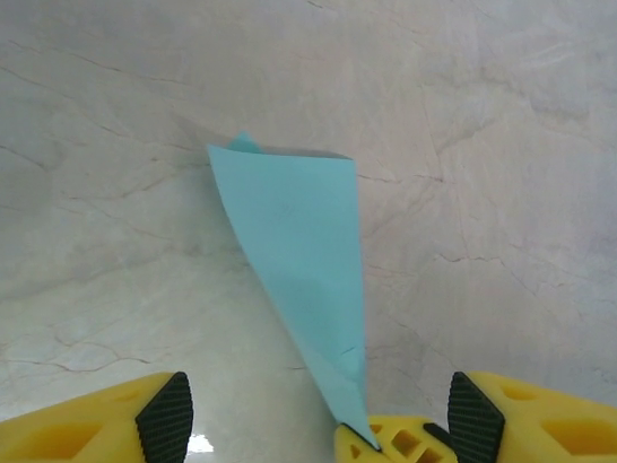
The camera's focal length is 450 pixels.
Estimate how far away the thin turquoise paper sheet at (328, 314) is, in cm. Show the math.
Real size ≈ 13.4 cm
Opposite edges: (279, 155), (367, 440)
Size in the image = √((367 - 279)² + (440 - 155)²) = 298 px
Distance = focal length · real size / size in the image = 450 · 13.4 / 298 = 20.2 cm
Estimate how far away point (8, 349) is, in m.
0.151
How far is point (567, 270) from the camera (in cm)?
37.3
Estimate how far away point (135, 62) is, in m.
0.170
